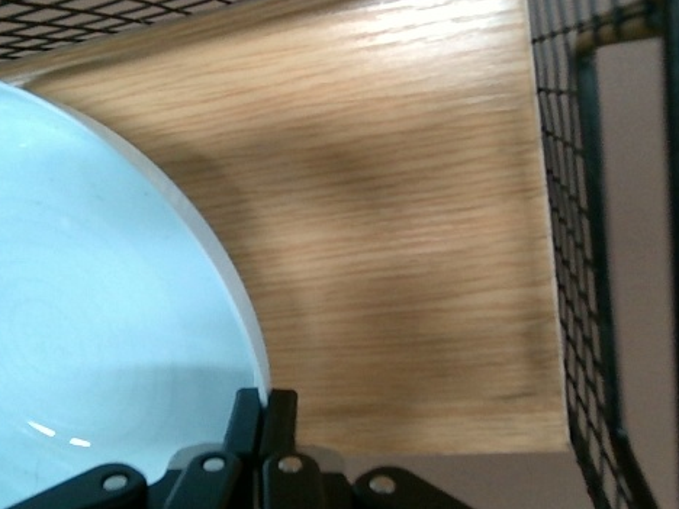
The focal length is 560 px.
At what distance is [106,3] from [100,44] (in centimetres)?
2.4

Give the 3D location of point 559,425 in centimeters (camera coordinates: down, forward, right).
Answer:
(5.4, 18.5, 6.9)

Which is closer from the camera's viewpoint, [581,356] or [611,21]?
[611,21]

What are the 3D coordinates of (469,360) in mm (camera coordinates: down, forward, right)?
(34, 185, 41)

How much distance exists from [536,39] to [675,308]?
0.098 metres

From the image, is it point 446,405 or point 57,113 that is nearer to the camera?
point 57,113

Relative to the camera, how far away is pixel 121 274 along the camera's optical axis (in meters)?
0.172

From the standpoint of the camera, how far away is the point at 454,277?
17.8 centimetres

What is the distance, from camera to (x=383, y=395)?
194mm

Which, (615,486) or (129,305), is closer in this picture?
(615,486)

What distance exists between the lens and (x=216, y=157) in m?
0.178

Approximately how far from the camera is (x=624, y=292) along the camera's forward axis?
325 mm

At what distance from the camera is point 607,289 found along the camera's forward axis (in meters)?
0.138

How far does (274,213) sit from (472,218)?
2.43 inches

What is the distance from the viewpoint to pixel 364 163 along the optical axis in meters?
0.171

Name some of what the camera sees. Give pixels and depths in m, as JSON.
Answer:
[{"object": "plate", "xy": [28, 321], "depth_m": 0.190}]

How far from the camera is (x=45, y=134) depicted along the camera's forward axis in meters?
0.154

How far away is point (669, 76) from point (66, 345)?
0.620 feet
